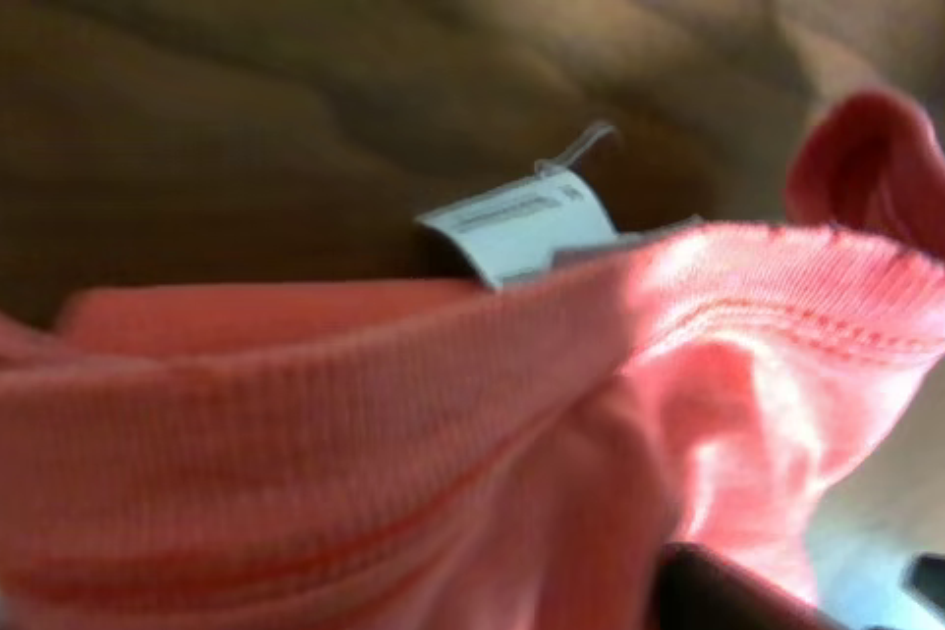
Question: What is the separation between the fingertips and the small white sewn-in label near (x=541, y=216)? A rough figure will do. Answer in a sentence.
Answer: The small white sewn-in label near (x=541, y=216) is 65 mm away.

